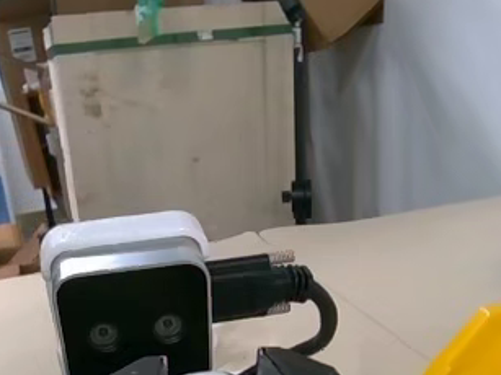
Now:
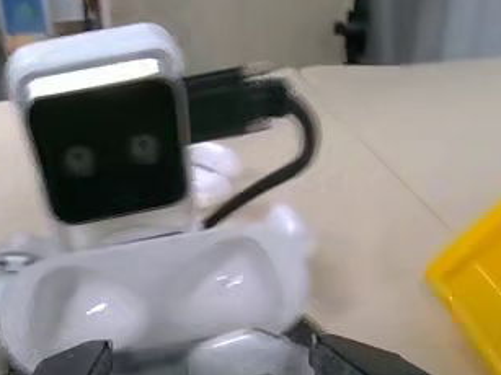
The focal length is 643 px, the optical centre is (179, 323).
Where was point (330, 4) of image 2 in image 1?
[274, 177]
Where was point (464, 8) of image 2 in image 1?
[391, 172]
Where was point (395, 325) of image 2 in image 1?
out of view
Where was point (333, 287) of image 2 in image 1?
out of view
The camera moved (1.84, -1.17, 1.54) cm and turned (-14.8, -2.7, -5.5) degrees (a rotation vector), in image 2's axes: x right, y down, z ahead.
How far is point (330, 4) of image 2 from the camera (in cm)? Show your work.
Match in image 1: (274, 177)
Lens distortion: too large to triangulate
Estimated depth ≈ 111.5 cm
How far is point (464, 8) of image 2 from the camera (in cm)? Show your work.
Match in image 1: (391, 172)
Lens distortion: too large to triangulate
Estimated depth ≈ 107.7 cm
